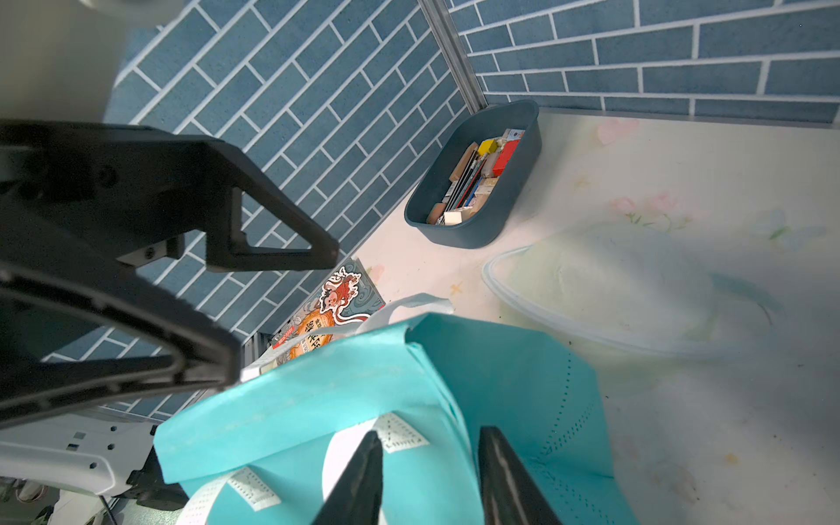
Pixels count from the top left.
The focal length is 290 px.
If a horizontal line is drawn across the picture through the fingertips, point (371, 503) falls below it.
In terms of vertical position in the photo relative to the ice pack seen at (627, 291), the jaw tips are further down.
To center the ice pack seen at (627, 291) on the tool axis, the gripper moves 20 cm right and 6 cm down.
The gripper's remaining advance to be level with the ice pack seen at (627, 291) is 20 cm.
